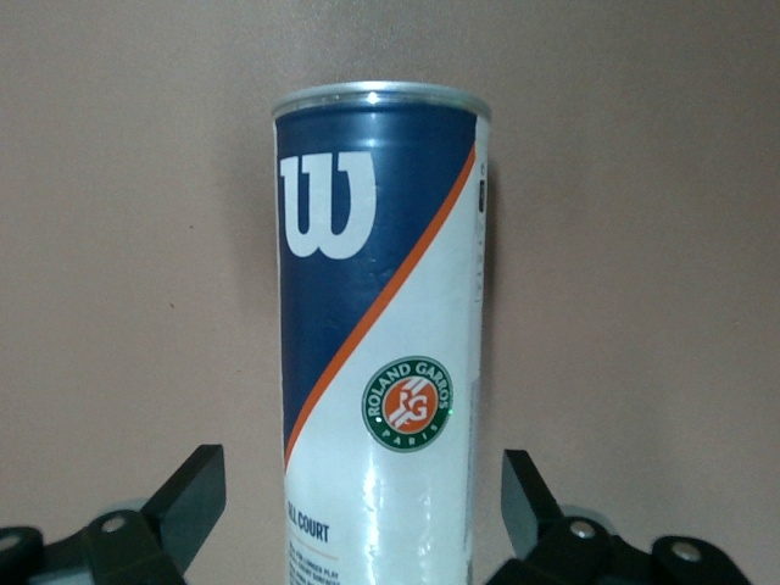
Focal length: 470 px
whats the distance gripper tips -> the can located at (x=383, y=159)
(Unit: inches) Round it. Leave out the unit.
4
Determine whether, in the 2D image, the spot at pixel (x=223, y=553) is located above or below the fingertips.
below
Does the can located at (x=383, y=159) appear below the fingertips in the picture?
no
